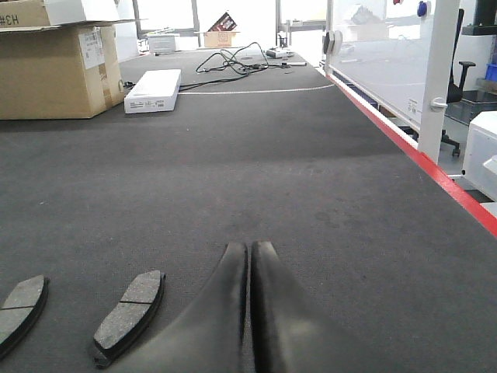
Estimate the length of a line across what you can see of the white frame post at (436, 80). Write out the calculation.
Actual span ≈ 3.9 cm
Edge pixels: (426, 79), (448, 82)
Apparent span = √((448 − 426)² + (82 − 79)²) = 22 px
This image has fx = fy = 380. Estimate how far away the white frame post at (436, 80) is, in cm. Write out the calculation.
Distance from the camera = focal length × actual span / apparent span = 380 × 3.9 / 22 = 67.4 cm
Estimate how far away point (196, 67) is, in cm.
215.4
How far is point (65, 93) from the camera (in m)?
1.09
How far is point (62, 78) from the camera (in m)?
1.07
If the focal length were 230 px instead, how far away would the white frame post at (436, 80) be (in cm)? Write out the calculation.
Distance from the camera = focal length × actual span / apparent span = 230 × 3.9 / 22 = 40.8 cm
